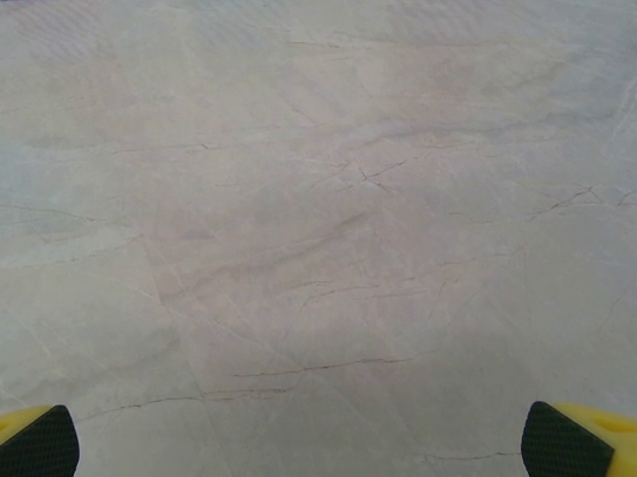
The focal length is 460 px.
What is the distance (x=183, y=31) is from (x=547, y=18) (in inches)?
9.43

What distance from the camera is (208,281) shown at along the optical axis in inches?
7.43

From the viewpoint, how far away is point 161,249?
200 millimetres

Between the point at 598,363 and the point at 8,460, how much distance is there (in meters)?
0.17

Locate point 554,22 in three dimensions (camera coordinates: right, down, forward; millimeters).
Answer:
(149, -136, 303)

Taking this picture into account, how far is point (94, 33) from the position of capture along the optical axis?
321 mm

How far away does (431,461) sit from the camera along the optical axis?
14.3 centimetres

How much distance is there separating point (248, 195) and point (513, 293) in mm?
122

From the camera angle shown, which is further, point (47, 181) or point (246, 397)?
point (47, 181)

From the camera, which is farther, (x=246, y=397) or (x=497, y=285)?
(x=497, y=285)

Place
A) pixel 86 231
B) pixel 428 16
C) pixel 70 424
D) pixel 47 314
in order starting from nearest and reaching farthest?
1. pixel 70 424
2. pixel 47 314
3. pixel 86 231
4. pixel 428 16

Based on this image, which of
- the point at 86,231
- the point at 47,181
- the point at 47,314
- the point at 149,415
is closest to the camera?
the point at 149,415

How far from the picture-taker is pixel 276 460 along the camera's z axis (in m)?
0.14

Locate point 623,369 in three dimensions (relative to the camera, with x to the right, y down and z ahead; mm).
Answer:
(104, 45, 160)

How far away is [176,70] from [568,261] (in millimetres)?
240

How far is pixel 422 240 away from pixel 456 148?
6.2 cm

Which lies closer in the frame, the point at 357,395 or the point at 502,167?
the point at 357,395

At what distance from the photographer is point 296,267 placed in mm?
192

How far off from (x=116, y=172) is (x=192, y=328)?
0.10 m

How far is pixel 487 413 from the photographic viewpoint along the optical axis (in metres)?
0.15

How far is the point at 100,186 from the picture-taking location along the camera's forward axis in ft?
0.74

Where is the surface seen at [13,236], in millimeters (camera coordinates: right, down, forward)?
(-143, -1, 207)

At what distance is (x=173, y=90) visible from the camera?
0.27 m
